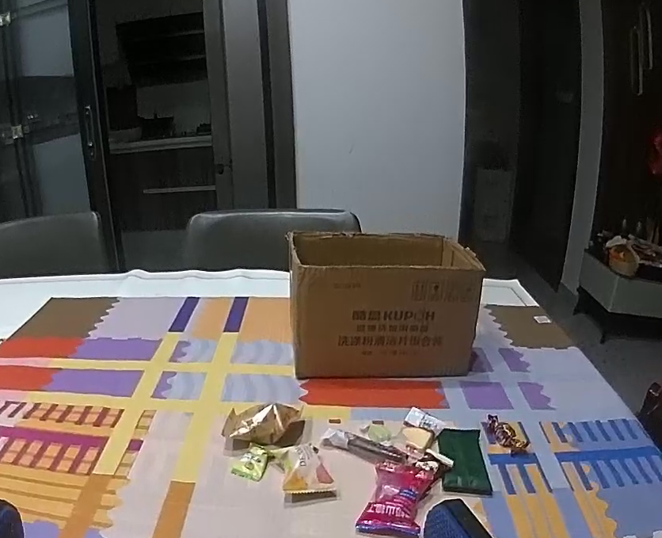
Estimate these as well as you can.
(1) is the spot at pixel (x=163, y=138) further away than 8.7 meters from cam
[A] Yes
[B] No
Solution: B
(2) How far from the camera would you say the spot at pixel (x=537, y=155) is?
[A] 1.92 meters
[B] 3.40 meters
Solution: B
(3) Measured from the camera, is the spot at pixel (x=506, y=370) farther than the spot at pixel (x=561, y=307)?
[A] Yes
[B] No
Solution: B
